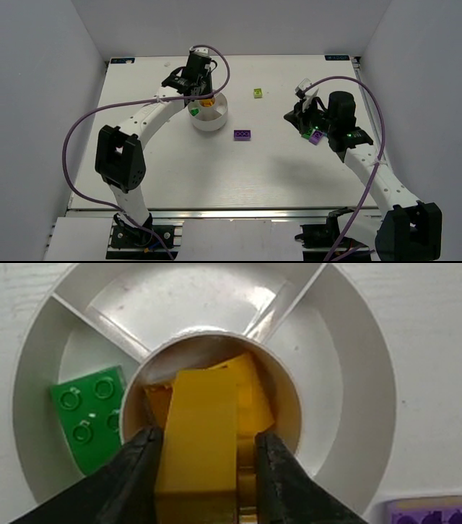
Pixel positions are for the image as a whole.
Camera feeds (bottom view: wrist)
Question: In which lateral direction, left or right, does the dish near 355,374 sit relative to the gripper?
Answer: right

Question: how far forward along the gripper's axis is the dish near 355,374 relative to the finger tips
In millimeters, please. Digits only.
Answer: 80

